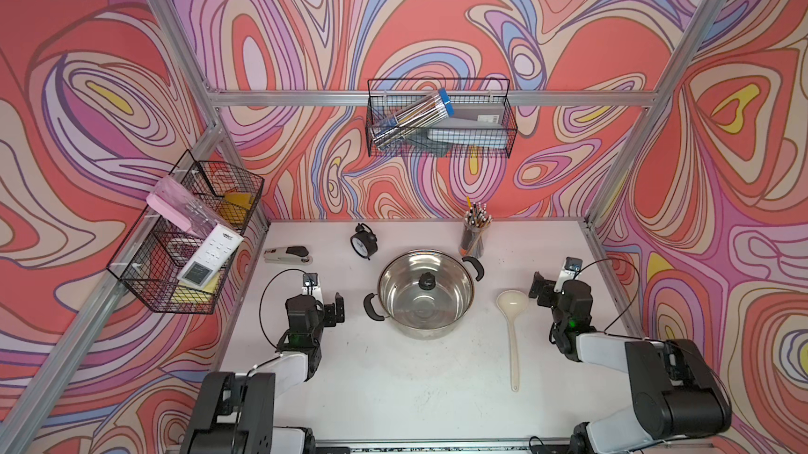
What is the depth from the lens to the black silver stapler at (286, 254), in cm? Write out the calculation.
Edge pixels: (263, 254), (309, 254)
Real span ≈ 15.2 cm
Span in pixels = 309 − 263 = 46 px
Focal length ≈ 340 px
Distance = focal length × real span ÷ span in pixels = 340 × 15.2 ÷ 46 = 112.3 cm
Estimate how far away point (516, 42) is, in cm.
83.8
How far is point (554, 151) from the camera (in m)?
1.062
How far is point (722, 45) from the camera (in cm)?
74.2
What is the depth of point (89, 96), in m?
0.594
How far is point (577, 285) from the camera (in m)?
0.744
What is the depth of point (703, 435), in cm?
45.7
